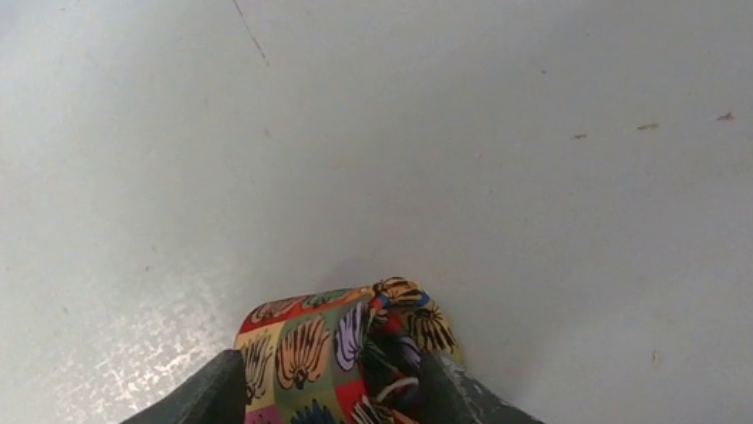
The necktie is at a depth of 14.7 cm.
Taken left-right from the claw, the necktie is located 0.1 cm to the right.
